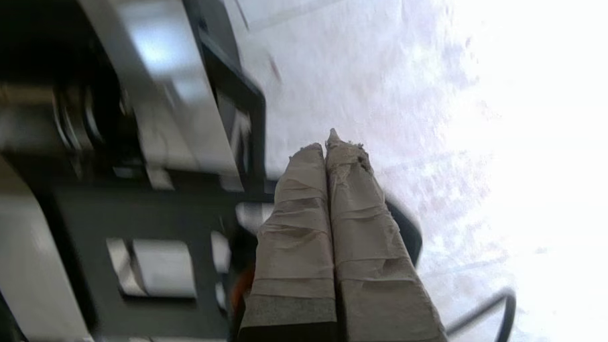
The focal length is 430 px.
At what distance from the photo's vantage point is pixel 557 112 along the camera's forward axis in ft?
2.36

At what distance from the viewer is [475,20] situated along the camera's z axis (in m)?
0.62

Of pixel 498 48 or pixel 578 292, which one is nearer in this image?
pixel 498 48

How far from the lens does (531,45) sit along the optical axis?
0.65 meters

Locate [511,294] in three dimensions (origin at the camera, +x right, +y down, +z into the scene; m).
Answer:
(0.418, 0.250, 0.874)

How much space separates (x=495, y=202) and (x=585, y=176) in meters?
0.16

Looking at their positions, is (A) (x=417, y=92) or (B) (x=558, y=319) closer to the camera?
(A) (x=417, y=92)

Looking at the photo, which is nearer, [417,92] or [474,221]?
[417,92]

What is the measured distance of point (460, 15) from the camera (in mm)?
621

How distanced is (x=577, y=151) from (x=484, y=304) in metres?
0.36

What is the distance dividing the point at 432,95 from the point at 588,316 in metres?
0.58

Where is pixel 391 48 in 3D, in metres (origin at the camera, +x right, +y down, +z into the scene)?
(0.131, -0.182, 0.648)

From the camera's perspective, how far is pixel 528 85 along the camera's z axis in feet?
2.26

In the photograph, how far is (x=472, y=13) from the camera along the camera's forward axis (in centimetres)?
62.0

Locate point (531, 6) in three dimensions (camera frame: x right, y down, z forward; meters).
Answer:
(0.320, -0.232, 0.615)

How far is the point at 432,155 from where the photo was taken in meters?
0.76

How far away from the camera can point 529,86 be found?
688 mm

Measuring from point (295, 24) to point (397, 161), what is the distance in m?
0.30

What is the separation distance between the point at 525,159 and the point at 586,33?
0.23m

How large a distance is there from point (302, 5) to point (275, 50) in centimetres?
7.7

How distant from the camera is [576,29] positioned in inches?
25.08
